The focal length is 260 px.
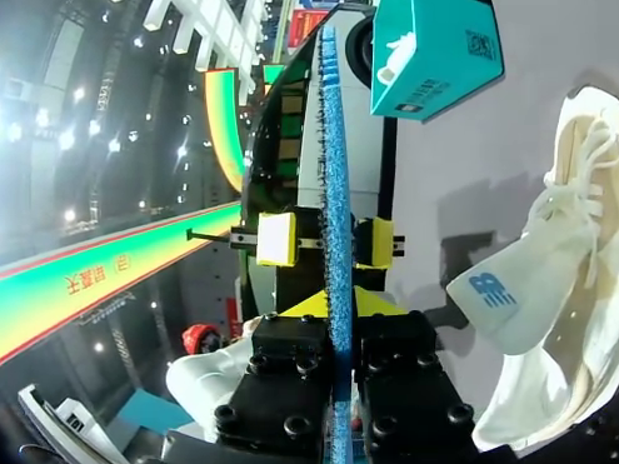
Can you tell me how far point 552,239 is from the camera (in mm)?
104

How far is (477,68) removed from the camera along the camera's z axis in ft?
0.832

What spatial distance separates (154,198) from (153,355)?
407.4cm

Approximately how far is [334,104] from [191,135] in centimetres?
713.8

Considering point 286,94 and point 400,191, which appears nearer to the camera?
point 400,191

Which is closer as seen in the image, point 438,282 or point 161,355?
point 438,282

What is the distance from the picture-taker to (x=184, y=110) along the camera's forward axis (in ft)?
18.866

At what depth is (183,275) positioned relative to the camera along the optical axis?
21.335ft

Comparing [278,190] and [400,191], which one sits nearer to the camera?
[400,191]

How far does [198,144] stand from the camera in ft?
20.148

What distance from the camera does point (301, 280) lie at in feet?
0.694

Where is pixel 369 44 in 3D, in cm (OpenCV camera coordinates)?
(59.9, -199.9, 227.4)

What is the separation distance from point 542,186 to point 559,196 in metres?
0.142

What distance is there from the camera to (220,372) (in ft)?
1.532

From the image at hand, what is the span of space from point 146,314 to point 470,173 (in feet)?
23.398

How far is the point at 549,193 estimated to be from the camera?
11.5 cm

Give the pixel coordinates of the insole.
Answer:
(337, 129)

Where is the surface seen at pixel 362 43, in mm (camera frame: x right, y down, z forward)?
(515, -2008, 2275)
